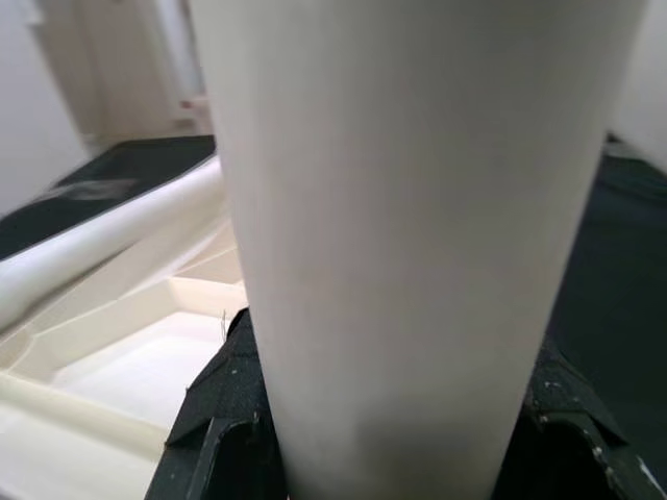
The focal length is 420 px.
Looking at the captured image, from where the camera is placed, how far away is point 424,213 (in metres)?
0.044

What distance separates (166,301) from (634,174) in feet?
1.481

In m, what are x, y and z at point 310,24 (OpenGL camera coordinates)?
(-0.002, 0.020, -0.038)

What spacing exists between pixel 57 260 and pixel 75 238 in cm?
2.8

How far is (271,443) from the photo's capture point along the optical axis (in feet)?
0.197

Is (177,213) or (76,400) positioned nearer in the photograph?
(76,400)

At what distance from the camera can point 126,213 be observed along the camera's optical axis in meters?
0.416

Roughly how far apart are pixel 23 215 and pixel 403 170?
616 mm

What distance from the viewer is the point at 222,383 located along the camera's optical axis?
6.5cm

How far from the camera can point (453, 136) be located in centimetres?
4.1

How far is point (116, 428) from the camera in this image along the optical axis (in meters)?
0.246

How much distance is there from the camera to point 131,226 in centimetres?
40.7

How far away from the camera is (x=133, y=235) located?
0.404m

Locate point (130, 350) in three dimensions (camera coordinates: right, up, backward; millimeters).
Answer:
(-141, -75, -297)

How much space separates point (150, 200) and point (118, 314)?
0.155 meters

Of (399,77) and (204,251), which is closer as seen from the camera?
(399,77)

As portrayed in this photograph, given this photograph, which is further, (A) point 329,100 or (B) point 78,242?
(B) point 78,242

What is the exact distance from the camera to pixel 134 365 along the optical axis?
0.285m

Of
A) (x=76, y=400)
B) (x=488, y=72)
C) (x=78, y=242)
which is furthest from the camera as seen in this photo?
(x=78, y=242)

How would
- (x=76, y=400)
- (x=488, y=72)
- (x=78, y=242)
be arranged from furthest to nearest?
(x=78, y=242), (x=76, y=400), (x=488, y=72)

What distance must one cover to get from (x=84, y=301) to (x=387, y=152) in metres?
0.371

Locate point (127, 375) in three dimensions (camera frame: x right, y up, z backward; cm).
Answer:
(-13.4, -8.6, -27.8)

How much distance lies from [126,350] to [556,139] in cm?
31.7
